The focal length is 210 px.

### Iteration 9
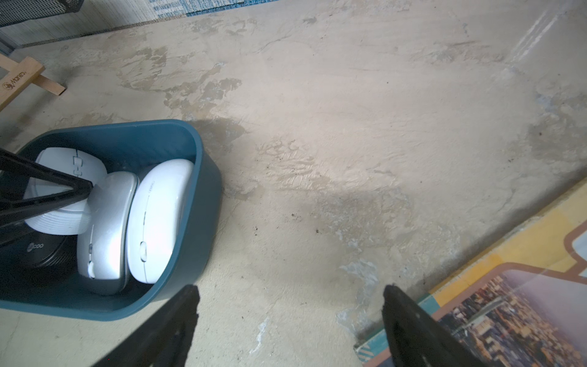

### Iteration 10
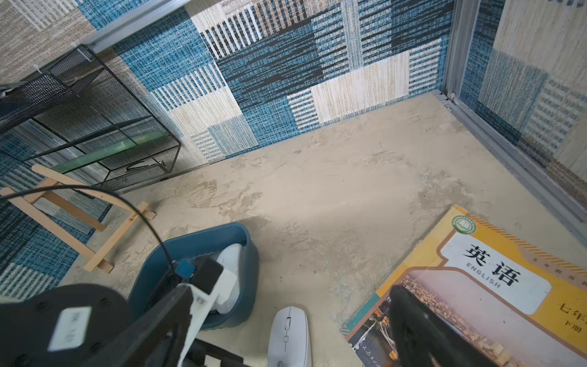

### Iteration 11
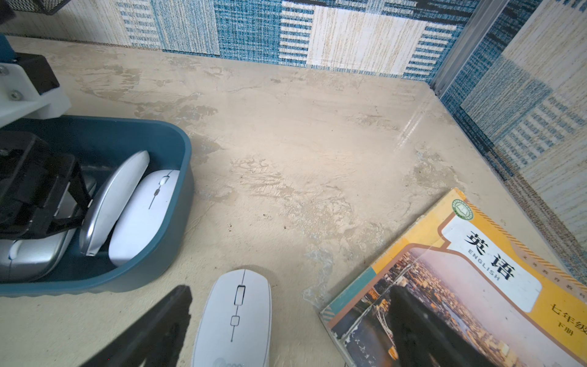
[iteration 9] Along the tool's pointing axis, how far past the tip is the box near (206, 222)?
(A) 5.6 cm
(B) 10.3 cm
B
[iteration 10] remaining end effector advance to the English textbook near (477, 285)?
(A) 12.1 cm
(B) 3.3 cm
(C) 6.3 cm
A

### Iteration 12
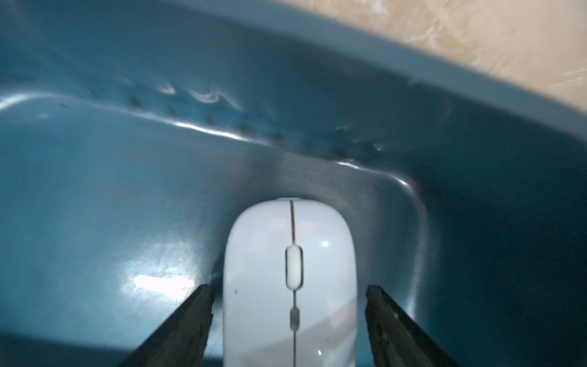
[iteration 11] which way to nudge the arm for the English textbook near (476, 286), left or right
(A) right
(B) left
A
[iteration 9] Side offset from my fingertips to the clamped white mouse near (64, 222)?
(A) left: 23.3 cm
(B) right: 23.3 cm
A
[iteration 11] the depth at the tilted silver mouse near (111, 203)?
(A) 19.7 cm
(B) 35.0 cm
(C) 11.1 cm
A
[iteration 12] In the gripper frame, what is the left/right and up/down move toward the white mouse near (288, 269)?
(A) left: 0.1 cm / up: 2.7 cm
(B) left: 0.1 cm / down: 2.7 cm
A
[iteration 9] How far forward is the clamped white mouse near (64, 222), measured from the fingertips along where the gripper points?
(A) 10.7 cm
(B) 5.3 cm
A
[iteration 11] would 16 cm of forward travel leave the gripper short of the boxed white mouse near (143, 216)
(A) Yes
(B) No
B
